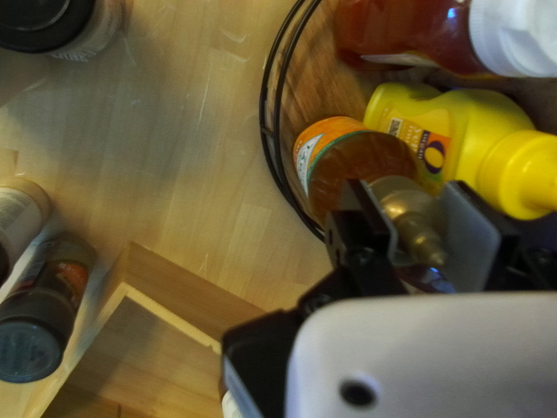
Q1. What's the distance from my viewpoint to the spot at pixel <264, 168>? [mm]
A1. 329 millimetres.

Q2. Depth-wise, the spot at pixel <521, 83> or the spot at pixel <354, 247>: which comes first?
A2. The spot at pixel <354, 247>.

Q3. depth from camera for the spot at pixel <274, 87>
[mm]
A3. 286 millimetres.

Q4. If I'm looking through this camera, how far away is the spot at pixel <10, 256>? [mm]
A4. 214 millimetres.

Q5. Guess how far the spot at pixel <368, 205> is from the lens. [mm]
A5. 152 millimetres.

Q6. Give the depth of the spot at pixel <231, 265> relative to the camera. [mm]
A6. 351 millimetres.

